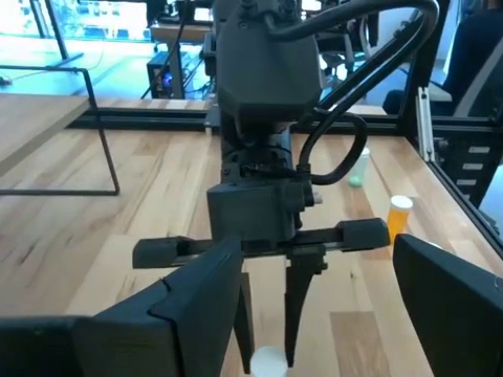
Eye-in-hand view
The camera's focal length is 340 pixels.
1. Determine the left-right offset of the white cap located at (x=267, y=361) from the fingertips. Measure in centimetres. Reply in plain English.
For the white cap located at (x=267, y=361): 2.4 cm to the left.
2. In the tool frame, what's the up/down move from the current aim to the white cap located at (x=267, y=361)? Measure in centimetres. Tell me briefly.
Estimate: 14.0 cm down.
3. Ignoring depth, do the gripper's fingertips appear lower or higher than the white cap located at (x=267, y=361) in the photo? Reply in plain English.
In the photo, the gripper's fingertips appear higher than the white cap located at (x=267, y=361).
